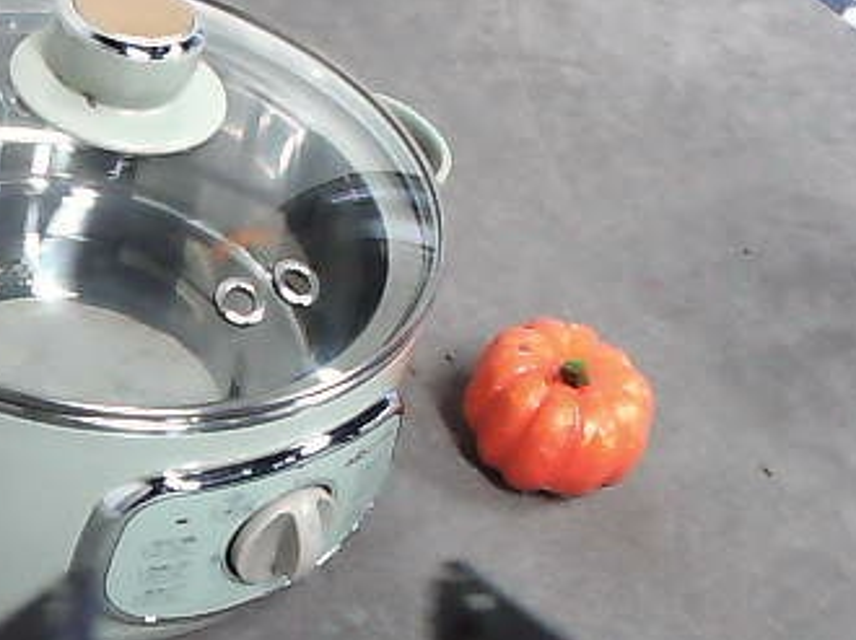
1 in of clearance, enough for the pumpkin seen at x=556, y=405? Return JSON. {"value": false}
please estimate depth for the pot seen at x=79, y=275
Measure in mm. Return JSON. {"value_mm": 528}
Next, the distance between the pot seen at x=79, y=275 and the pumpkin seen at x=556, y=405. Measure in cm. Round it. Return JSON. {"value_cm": 22}
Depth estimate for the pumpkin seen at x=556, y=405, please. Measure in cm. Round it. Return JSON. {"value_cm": 50}
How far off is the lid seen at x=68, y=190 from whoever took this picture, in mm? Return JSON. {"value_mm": 494}
